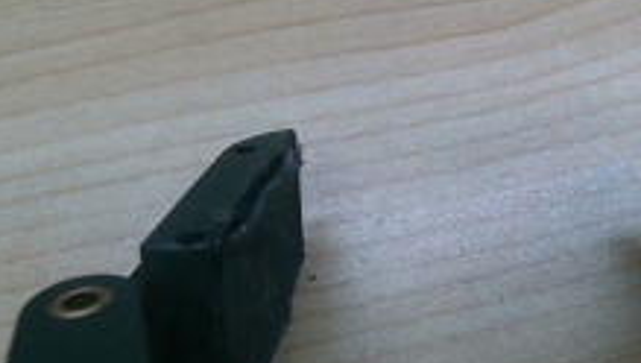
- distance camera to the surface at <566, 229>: 4.1 in
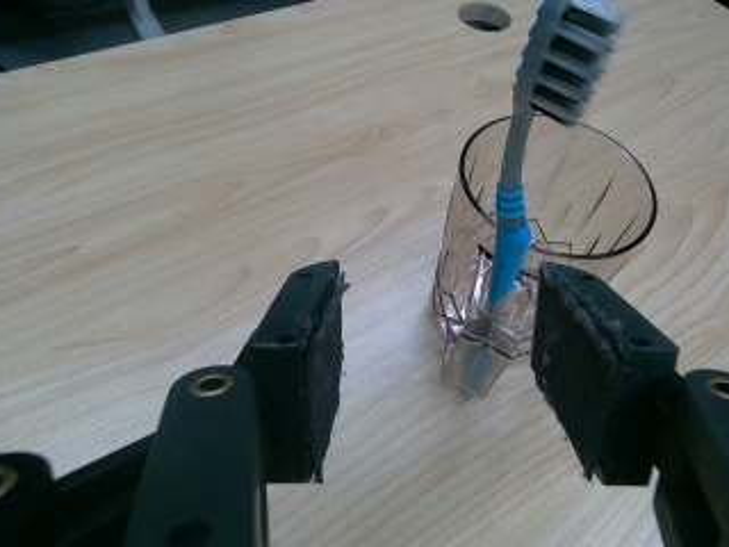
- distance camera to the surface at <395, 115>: 14.1 in
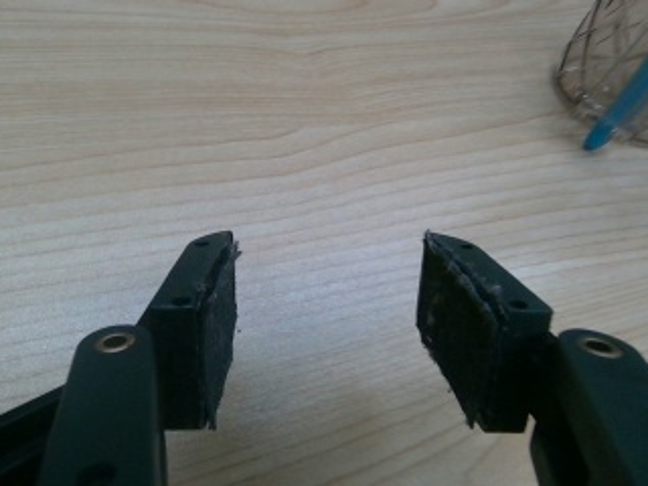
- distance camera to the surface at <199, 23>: 7.9 in
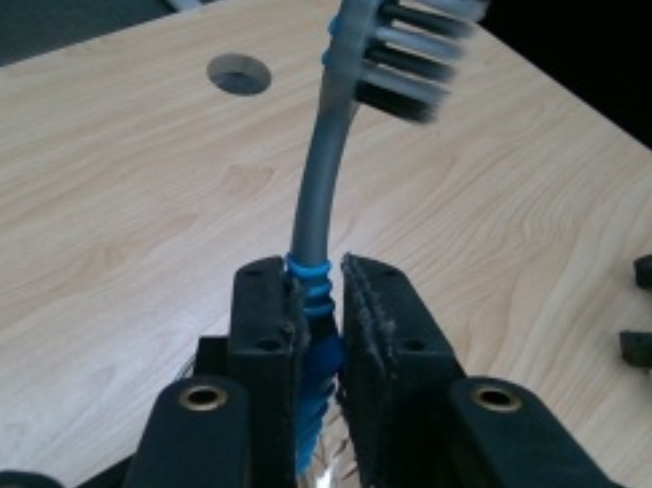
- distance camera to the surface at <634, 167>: 19.6 in
